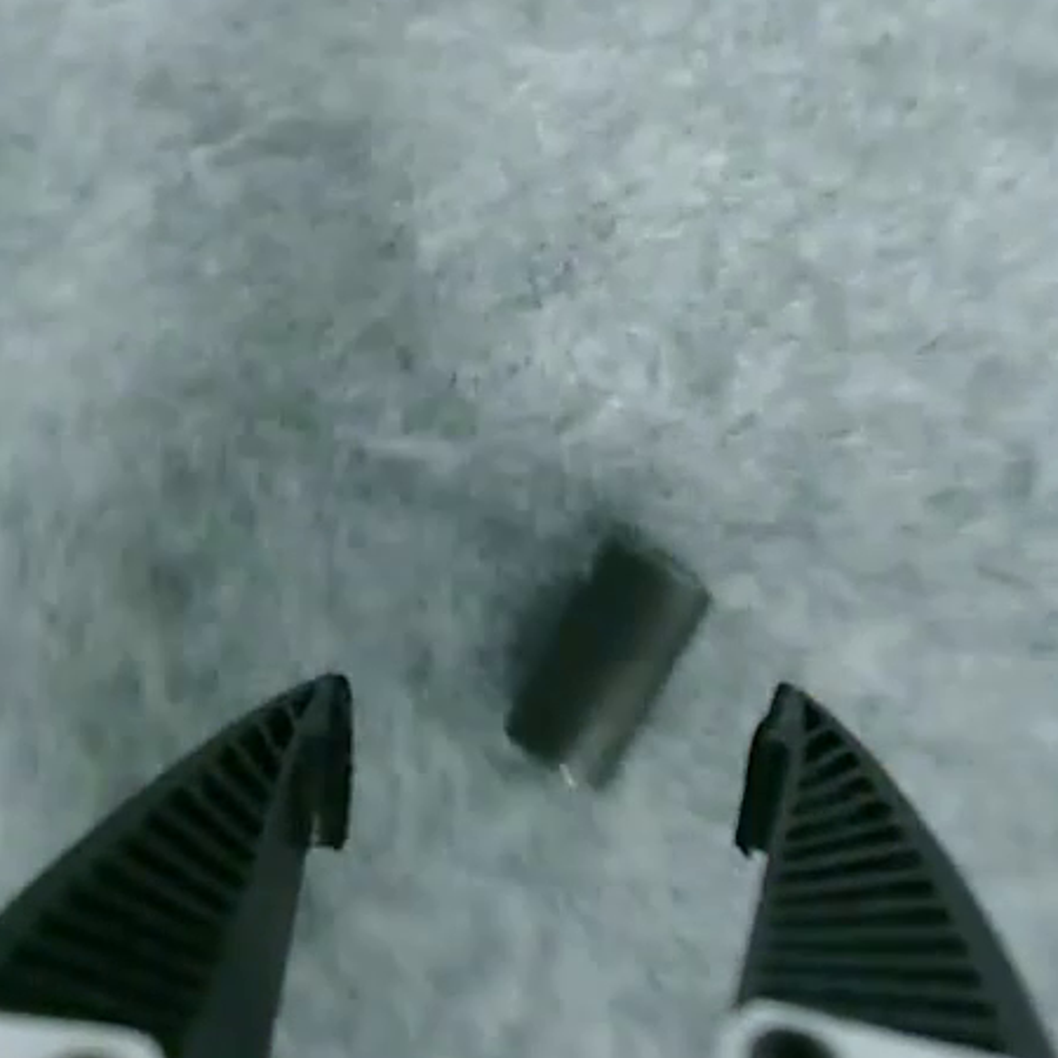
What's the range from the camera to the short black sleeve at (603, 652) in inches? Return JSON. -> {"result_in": 6.0}
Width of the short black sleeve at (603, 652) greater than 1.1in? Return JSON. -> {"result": false}
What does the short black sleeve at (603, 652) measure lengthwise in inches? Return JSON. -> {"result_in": 1.3}
